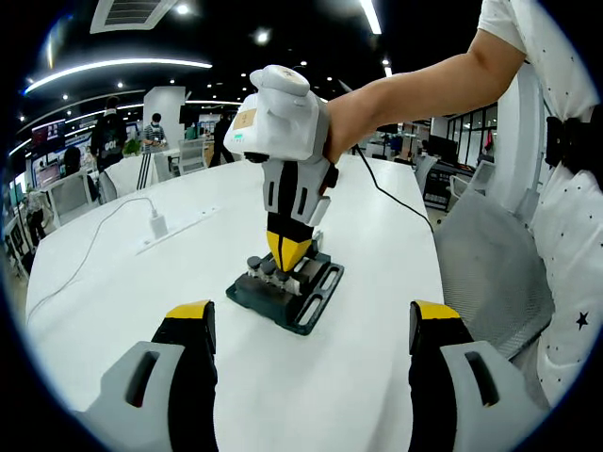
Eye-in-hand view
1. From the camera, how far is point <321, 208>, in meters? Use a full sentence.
Point <321, 208> is at a depth of 0.186 meters.
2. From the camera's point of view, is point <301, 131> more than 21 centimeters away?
No
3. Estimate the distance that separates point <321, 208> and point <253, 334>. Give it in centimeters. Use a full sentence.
Taking depth into account, point <321, 208> and point <253, 334> are 17.5 centimeters apart.
